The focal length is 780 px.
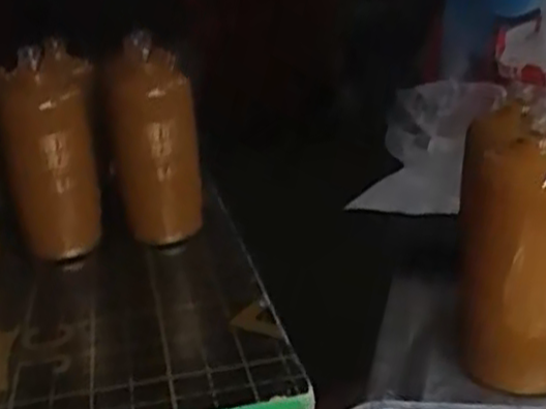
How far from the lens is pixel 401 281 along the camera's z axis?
867 millimetres

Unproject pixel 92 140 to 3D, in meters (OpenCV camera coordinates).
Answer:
(-0.192, -0.068, 0.828)

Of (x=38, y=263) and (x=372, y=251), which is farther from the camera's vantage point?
(x=372, y=251)

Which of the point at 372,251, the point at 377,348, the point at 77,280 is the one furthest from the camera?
the point at 377,348

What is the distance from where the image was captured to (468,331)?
817 mm

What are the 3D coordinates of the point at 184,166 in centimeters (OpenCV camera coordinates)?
(-9.1, -3.9, 79.8)

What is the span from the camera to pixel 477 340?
32.42 inches

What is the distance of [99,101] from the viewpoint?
844mm

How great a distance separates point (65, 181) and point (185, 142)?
0.414ft

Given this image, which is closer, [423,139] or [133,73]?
[133,73]

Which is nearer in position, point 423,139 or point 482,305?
point 482,305

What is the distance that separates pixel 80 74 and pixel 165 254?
0.981ft

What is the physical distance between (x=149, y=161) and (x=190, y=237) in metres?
0.09

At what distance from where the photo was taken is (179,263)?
2.501 feet

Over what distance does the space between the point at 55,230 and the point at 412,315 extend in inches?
15.91

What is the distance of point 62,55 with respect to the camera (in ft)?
3.21

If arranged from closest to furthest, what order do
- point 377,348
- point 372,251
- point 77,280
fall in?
point 77,280 → point 372,251 → point 377,348

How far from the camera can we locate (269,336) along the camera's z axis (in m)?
0.58

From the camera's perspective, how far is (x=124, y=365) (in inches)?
21.65

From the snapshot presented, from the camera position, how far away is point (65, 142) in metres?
0.76

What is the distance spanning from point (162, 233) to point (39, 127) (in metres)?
0.16

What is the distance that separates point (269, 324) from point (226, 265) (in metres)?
0.12

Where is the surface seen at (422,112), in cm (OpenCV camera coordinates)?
(16.3, -10.1, 85.2)
